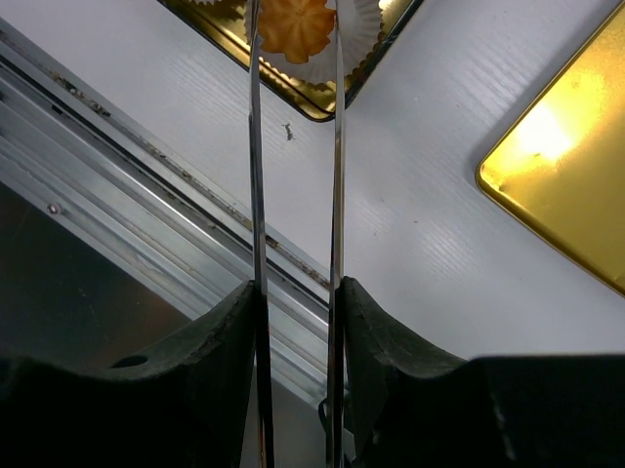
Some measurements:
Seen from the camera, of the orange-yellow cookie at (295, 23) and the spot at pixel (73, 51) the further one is the spot at pixel (73, 51).
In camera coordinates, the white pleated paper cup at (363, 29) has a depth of 22.0 cm.
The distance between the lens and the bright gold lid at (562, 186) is 25.6 cm.
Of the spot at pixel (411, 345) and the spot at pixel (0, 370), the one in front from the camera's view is the spot at pixel (0, 370).
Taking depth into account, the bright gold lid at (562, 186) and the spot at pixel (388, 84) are 13.5 cm apart.
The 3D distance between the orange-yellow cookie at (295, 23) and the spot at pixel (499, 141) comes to 16.3 cm.
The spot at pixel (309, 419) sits 39.2 cm from the camera.
